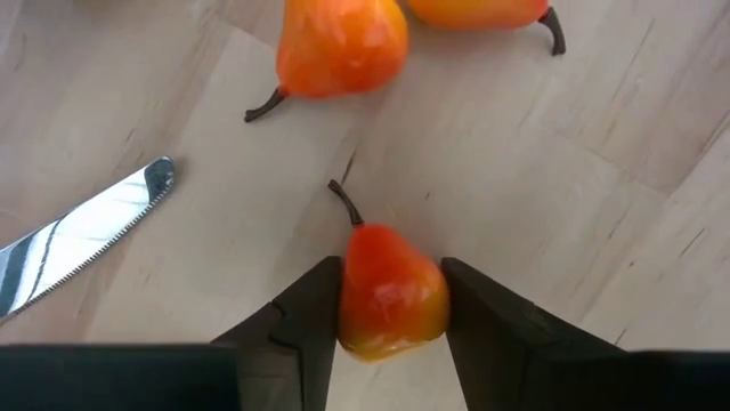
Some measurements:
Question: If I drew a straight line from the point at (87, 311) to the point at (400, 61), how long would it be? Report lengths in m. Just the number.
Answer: 0.117

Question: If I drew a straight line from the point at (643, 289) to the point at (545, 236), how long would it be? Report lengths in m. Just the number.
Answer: 0.036

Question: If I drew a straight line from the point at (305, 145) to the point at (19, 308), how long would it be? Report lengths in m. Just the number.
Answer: 0.100

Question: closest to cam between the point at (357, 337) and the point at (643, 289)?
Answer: point at (357, 337)

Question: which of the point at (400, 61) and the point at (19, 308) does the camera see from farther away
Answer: point at (19, 308)

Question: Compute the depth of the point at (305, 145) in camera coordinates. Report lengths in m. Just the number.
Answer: 0.105

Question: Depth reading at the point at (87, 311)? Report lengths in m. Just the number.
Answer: 0.112

